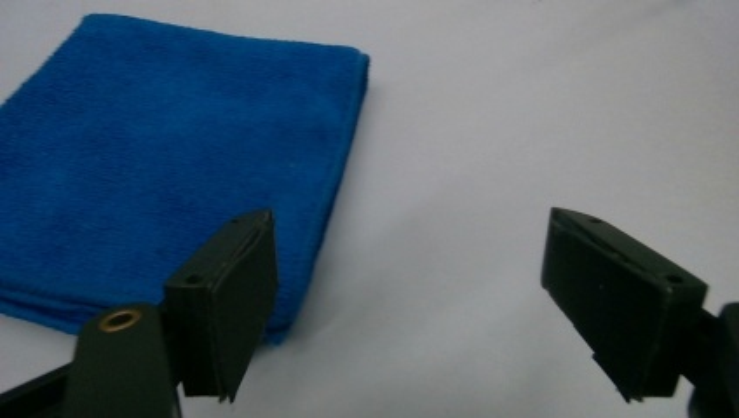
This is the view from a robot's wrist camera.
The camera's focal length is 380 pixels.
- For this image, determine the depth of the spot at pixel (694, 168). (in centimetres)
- 19 cm
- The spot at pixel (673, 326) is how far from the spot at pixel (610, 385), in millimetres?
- 95 mm
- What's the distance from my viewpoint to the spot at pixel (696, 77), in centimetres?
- 22 cm
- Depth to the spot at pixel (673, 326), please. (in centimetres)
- 7 cm
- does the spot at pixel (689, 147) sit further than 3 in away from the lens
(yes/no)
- Yes
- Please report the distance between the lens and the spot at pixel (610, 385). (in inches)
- 6 in
